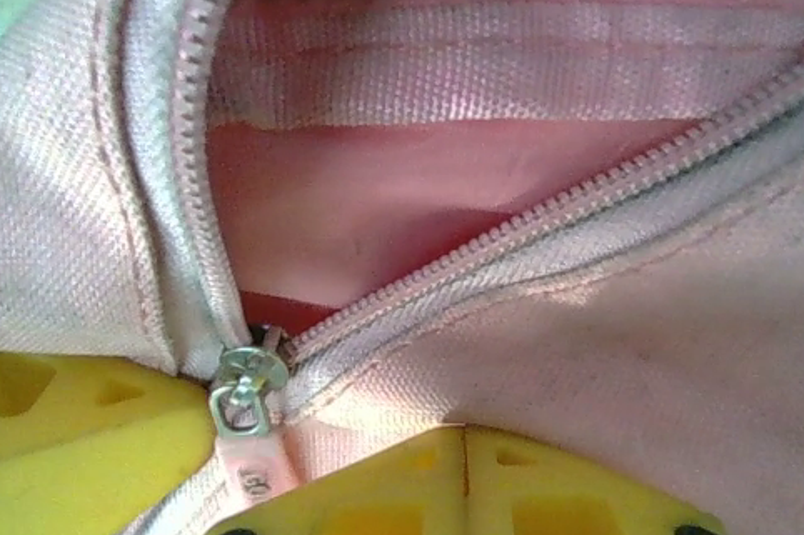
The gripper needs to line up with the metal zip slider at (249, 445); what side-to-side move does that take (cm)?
3.3 centimetres left
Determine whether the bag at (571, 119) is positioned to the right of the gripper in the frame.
yes
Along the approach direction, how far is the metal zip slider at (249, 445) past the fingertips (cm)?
0.6 centimetres
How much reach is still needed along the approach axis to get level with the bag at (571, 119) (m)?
0.008 metres
